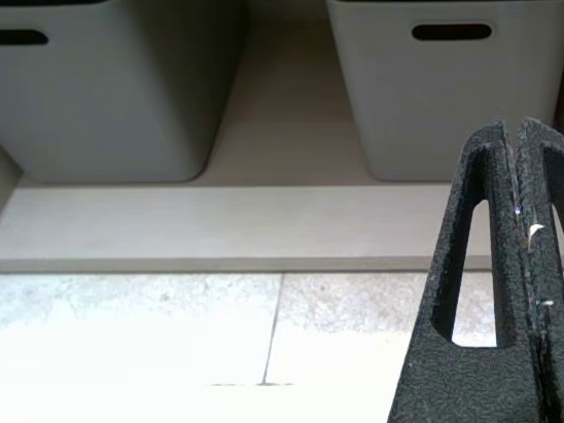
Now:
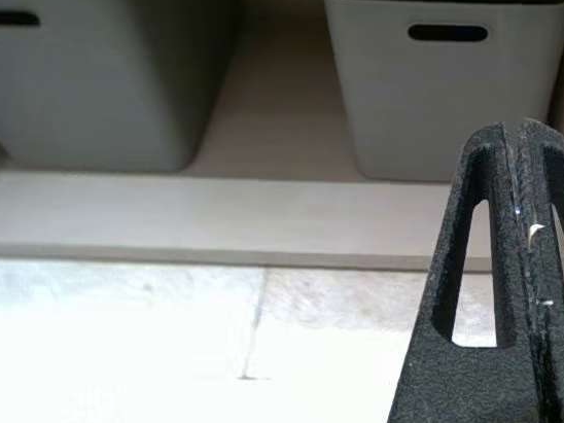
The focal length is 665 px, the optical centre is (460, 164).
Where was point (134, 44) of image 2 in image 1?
[140, 57]
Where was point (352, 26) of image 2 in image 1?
[356, 29]
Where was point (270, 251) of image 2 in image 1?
[284, 257]
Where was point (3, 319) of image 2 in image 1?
[25, 334]
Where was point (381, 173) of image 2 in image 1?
[391, 175]
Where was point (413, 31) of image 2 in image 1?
[416, 31]
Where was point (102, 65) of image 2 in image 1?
[110, 79]
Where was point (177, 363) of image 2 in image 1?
[197, 372]
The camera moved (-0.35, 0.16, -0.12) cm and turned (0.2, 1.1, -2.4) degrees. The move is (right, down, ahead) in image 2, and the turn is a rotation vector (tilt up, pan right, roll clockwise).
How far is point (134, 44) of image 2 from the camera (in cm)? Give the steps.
Match in image 1: (140, 57)
Lens distortion: small
With the camera's turn undone = (140, 57) rotated by (-0.2, -1.1, 2.4) degrees = (129, 45)
Shift in x = 129 - 134 = -5 px, too small to triangulate
Depth ≈ 69.6 cm
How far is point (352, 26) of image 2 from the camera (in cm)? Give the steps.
Match in image 1: (356, 29)
Lens distortion: small
With the camera's turn undone = (356, 29) rotated by (-0.2, -1.1, 2.4) degrees = (349, 26)
Shift in x = 349 - 352 = -3 px, too small to triangulate
Depth ≈ 66.3 cm
